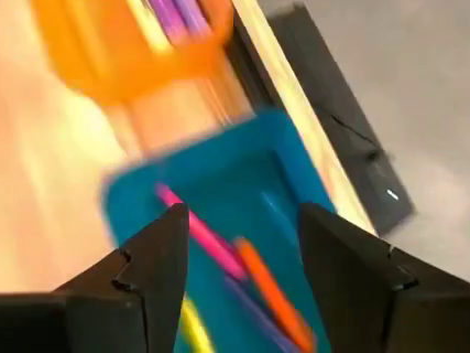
If the image were rotated 180 degrees, which side of the pink marker near x=212, y=243 would the orange plastic marker near x=293, y=324 be on, right or left?
Left.
If a line-scan sensor read this frame column by column starting from the left edge, which would it capture first, the orange plastic marker near x=293, y=324 or the pink marker near x=212, y=243?
The pink marker.
